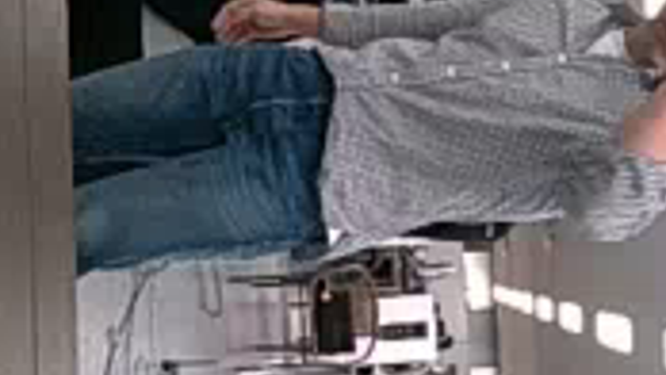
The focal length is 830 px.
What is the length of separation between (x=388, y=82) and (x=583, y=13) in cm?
33.1

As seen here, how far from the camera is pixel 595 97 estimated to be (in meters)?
1.246

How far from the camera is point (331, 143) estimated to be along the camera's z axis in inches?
50.40

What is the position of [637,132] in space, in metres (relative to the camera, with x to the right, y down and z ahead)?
(0.404, -0.072, 1.112)

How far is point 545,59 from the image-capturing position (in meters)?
1.295

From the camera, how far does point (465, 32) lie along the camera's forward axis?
137.4 cm

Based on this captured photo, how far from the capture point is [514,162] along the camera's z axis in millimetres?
1250

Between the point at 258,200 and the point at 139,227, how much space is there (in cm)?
18.8

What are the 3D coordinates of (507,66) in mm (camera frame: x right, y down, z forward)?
(266, -182, 1292)

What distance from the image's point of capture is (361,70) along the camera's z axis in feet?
4.291

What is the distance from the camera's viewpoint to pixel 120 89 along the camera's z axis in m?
1.364

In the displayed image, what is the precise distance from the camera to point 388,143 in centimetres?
127.5

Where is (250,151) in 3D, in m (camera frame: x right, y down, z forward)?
(-0.126, -0.053, 1.286)

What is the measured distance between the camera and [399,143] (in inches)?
50.12
